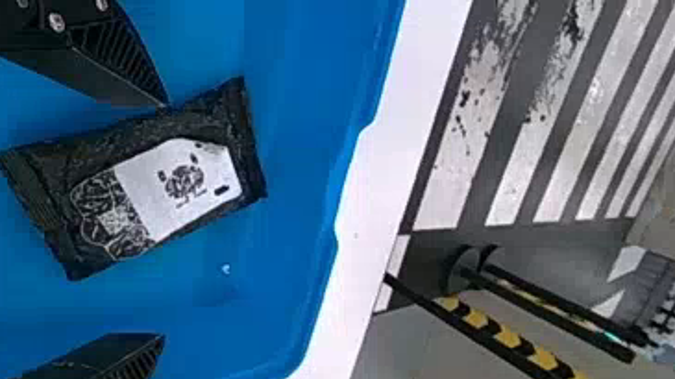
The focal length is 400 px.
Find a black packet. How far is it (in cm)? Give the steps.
Pixel: (156, 156)
Opposite edges: (31, 218), (254, 149)
Size in pixels = √((254 − 31)² + (218 − 149)²) = 233 px
Real size ≈ 13.5 cm
Distance from the camera = focal length × real size / size in pixels = 400 × 13.5 / 233 = 23.2 cm
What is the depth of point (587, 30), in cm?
223.9
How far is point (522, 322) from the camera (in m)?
2.288
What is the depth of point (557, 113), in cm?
242.6
